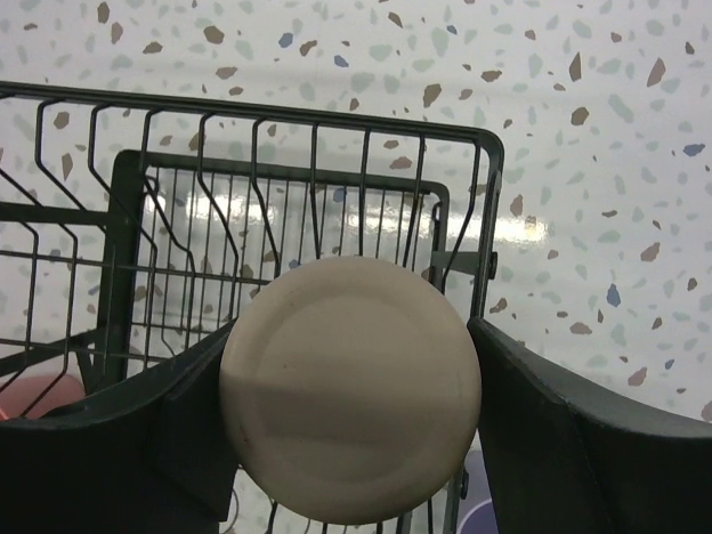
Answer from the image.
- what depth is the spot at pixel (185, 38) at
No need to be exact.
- Approx. 438 mm.
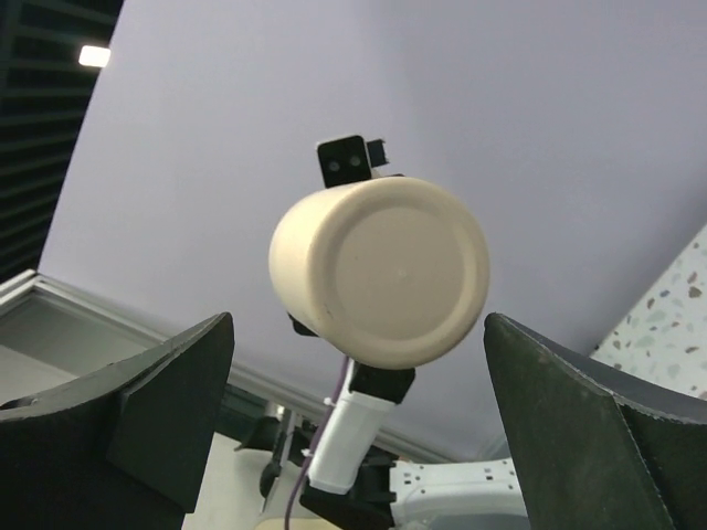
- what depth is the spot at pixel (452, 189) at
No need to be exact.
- Approx. 694 mm.
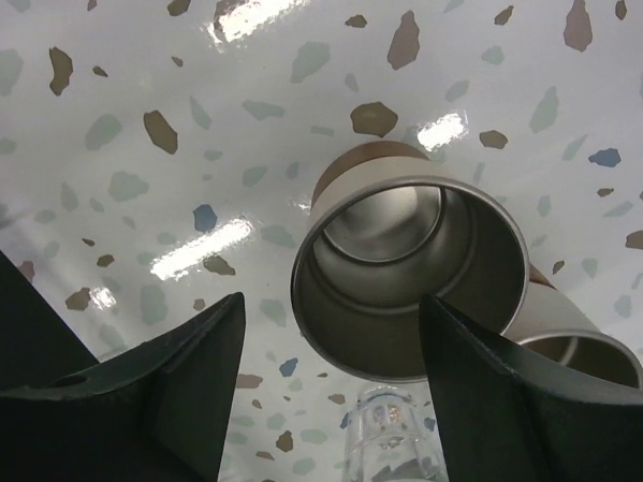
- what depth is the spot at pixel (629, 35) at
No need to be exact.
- Approx. 179 mm.
